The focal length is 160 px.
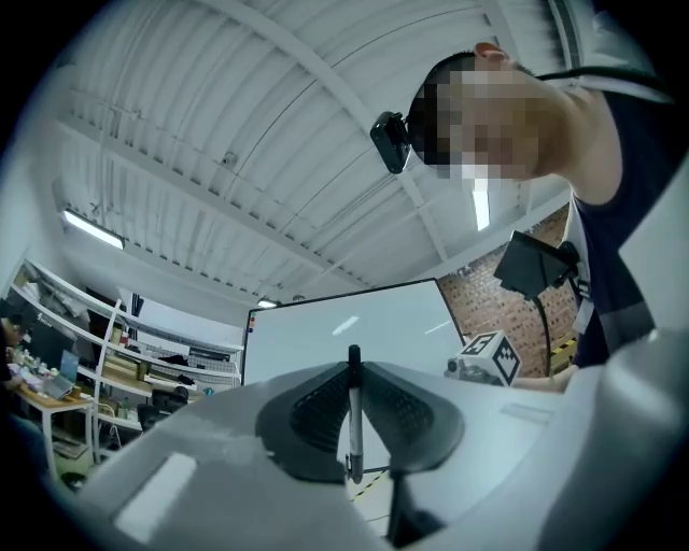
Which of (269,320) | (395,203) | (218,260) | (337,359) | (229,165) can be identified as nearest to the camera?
(337,359)

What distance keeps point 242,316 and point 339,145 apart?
11.004 ft

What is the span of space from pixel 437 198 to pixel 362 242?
3.552 feet

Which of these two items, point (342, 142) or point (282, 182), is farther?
point (282, 182)

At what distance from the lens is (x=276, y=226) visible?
1.766 meters

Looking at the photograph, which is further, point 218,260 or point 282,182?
point 218,260

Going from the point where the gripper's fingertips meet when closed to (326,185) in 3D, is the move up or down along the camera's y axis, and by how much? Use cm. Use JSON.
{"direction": "up", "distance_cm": 99.3}

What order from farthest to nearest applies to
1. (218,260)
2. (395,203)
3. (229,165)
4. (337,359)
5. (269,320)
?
(218,260), (395,203), (229,165), (269,320), (337,359)

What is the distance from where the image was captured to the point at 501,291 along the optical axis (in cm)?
174.8

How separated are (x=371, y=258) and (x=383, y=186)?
1.141m

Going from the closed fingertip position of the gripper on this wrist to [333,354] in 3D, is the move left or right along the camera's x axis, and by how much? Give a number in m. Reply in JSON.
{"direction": "left", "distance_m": 0.087}

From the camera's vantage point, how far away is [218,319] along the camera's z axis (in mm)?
2601

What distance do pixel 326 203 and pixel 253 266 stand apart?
1.441 m

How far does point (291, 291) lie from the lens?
2.861 metres

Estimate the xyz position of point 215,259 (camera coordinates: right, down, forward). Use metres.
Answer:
(-1.934, -0.286, 1.955)

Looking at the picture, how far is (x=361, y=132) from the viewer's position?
3.648 ft

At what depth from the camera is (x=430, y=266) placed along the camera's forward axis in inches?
109.52

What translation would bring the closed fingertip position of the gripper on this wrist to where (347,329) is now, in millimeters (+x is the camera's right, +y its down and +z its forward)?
(-20, 205, 700)

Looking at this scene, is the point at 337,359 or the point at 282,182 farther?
the point at 282,182

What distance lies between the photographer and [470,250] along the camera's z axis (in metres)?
2.212

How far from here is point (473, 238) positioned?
228.5cm

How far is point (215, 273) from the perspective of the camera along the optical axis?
2182 millimetres

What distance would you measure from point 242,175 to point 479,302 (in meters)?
3.194

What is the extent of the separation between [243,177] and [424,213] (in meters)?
1.923

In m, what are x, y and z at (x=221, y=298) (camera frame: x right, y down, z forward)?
(-2.448, 0.364, 2.621)

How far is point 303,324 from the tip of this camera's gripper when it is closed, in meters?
0.807

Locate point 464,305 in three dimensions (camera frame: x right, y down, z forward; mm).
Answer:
(1660, 369, 2048)
